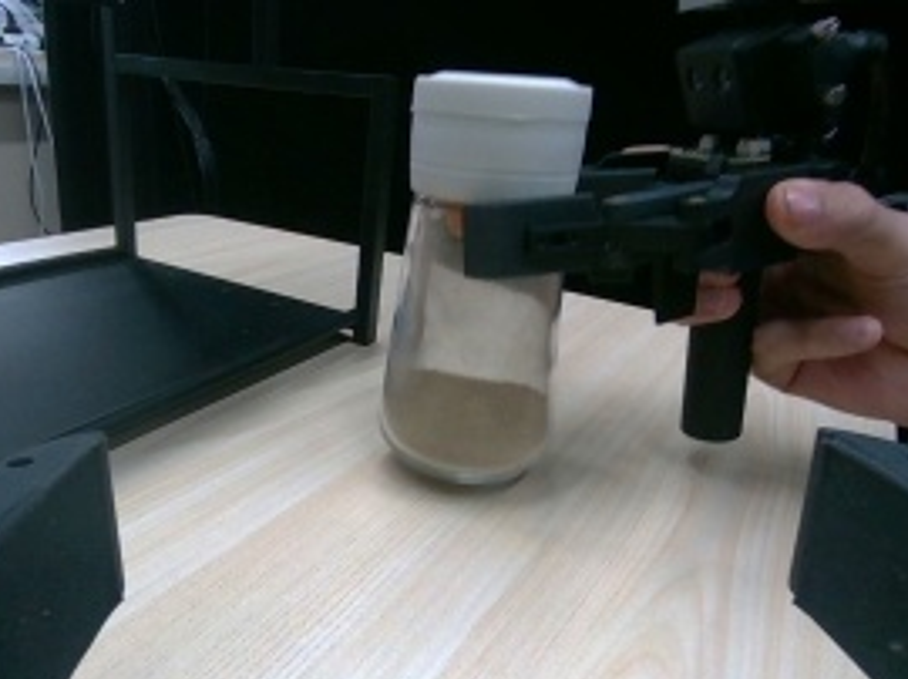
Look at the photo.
<question>Determine whether the white lid is wider than 7 cm.</question>
<answer>No.</answer>
<question>The white lid: how long?</question>
<answer>Looks like 5.1 cm.</answer>
